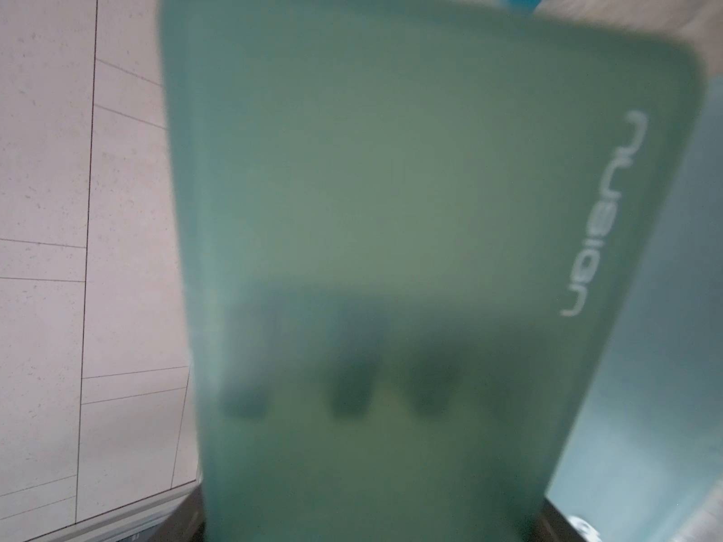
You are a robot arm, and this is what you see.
The z-distance from the camera to the surface at (x=152, y=70) is 34.0 centimetres.
The camera depth at the surface at (x=631, y=391) is 12.7 centimetres.
The distance between the camera and the surface at (x=656, y=319) comes out to 12.3 centimetres.
The distance of the surface at (x=111, y=101) from the surface at (x=631, y=391) is about 47.4 centimetres.
